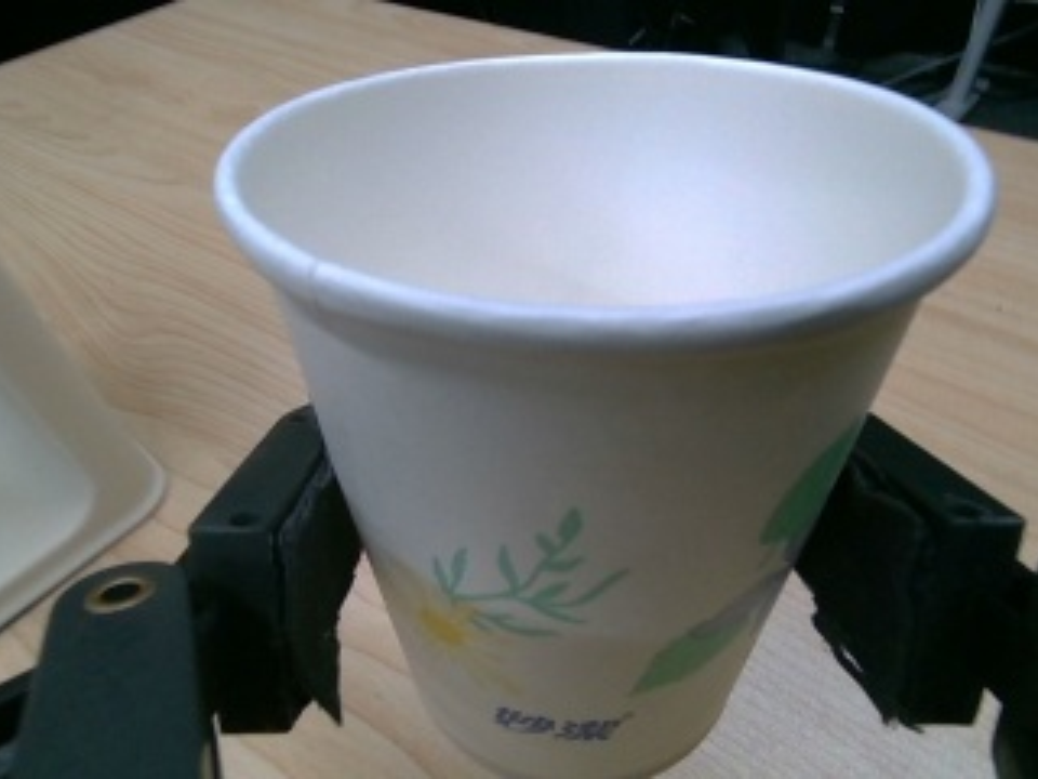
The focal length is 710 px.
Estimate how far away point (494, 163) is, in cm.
9.2
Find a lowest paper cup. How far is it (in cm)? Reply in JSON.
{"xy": [601, 251], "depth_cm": 9.7}
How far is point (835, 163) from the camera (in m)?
0.076
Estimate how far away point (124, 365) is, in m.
0.259
